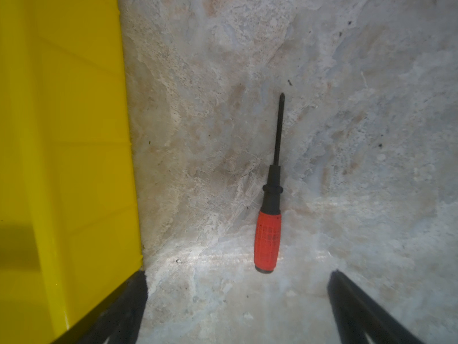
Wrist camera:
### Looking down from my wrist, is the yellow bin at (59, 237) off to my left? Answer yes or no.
yes

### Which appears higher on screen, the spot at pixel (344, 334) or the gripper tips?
the gripper tips

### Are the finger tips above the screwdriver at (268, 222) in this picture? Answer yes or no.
no

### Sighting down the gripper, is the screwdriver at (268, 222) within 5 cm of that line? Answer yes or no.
yes

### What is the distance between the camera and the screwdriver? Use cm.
13.5 cm

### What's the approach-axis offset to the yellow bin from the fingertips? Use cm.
1.1 cm

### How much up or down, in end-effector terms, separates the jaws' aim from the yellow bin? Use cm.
1.7 cm up

